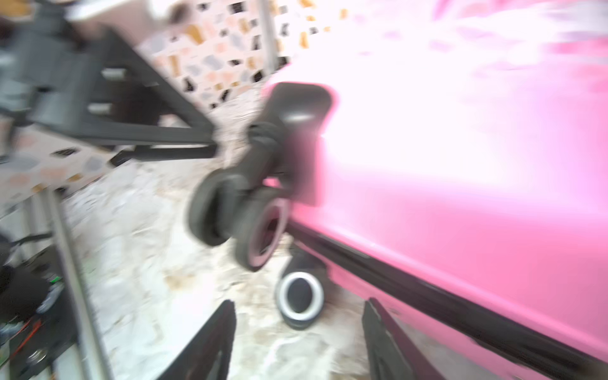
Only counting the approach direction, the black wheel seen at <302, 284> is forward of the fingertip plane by 107mm.
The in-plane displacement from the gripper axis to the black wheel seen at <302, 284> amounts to 2mm to the right and 108mm down.
